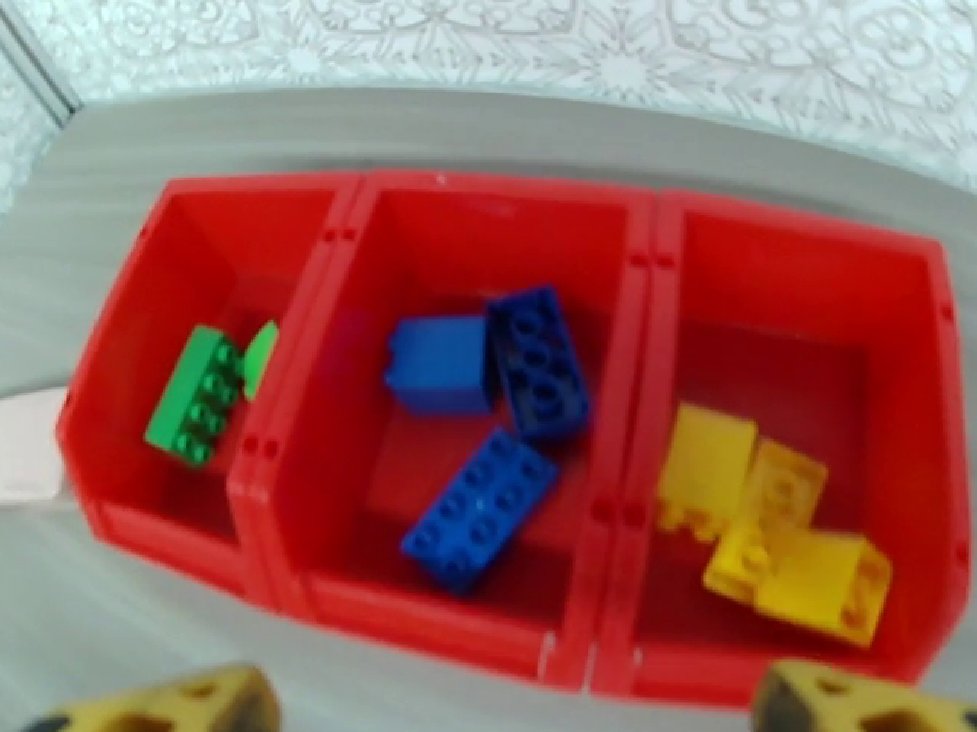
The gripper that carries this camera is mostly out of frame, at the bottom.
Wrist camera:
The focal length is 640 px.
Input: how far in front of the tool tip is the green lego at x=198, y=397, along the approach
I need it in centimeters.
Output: 18.7
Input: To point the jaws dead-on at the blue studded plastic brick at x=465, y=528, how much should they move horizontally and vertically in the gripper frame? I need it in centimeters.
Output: 2.4 to the left / 7.4 down
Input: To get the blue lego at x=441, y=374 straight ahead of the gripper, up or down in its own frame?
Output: down
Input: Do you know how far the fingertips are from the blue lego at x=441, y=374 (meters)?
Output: 0.180
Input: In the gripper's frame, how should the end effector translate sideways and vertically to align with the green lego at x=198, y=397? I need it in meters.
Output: 0.157 to the left / 0.046 down
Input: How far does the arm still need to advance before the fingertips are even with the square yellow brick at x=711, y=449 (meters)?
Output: 0.137
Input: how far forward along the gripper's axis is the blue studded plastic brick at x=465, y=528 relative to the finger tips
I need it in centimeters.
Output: 13.4
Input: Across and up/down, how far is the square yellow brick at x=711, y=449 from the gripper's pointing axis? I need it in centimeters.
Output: 6.8 to the right / 4.1 down
